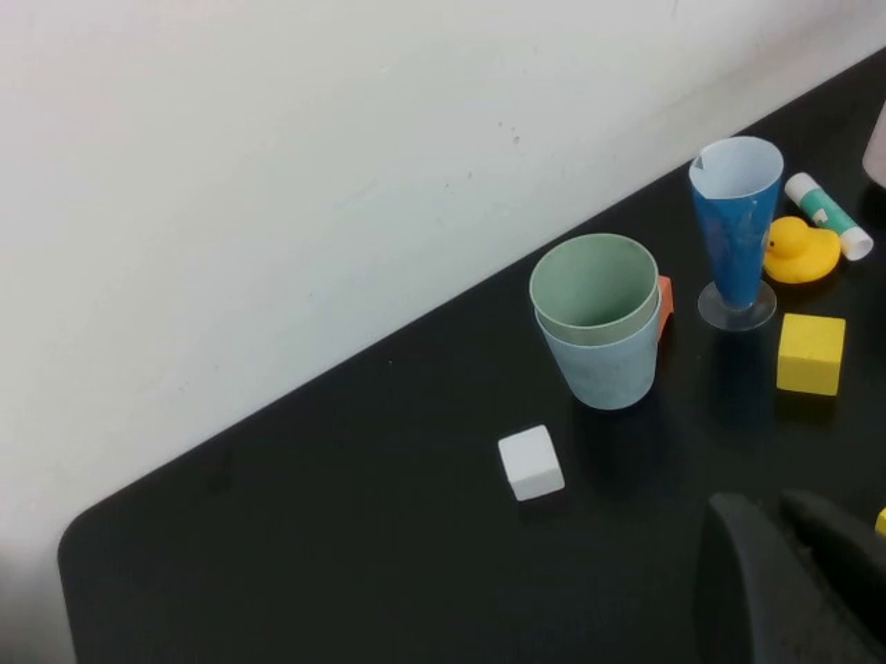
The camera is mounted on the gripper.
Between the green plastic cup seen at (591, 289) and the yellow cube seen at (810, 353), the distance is 14 cm.
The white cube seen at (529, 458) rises 3 cm from the tabletop.
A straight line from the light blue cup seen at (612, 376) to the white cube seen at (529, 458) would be 8 cm long.
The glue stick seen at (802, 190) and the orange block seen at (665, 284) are 15 cm apart.
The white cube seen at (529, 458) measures 3 cm across.
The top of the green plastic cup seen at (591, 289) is 11 cm above the tabletop.
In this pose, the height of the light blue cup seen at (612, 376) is 8 cm.
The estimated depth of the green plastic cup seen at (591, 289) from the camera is 58 cm.
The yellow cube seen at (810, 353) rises 4 cm from the tabletop.
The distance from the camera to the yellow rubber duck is 61 cm.
